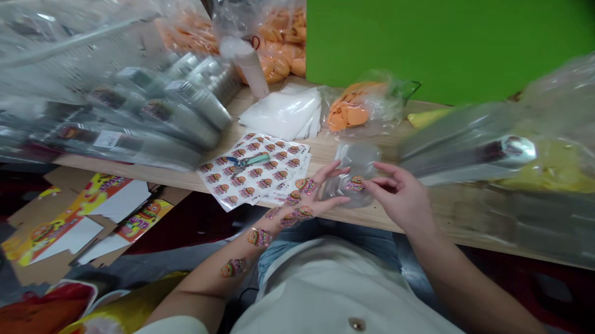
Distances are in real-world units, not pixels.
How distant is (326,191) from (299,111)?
33.0 centimetres

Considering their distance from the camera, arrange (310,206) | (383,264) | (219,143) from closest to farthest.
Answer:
(310,206)
(383,264)
(219,143)

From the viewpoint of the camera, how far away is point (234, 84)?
520 millimetres

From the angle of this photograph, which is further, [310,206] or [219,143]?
[219,143]

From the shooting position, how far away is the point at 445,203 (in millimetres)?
371

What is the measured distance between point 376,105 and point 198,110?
0.425 metres

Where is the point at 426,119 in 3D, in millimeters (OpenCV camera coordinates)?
(365, -179, 423)

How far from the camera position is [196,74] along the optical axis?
1.453 feet

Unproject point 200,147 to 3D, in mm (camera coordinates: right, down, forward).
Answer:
(-252, -67, 412)

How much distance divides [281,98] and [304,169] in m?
0.334

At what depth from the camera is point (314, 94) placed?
1.623ft

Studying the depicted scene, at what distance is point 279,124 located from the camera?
468 millimetres

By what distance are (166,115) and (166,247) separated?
2.731ft

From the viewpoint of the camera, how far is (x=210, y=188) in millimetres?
397

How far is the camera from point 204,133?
408 mm

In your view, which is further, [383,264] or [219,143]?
[219,143]

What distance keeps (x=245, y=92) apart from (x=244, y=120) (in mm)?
168

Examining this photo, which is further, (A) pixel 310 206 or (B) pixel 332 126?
(B) pixel 332 126

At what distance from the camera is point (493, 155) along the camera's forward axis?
0.217 metres

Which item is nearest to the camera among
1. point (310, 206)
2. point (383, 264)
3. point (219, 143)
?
point (310, 206)

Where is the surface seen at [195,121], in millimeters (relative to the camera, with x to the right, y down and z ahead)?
(-241, -143, 376)

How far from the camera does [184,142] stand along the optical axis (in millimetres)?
370

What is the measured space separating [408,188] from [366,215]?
19.1 cm
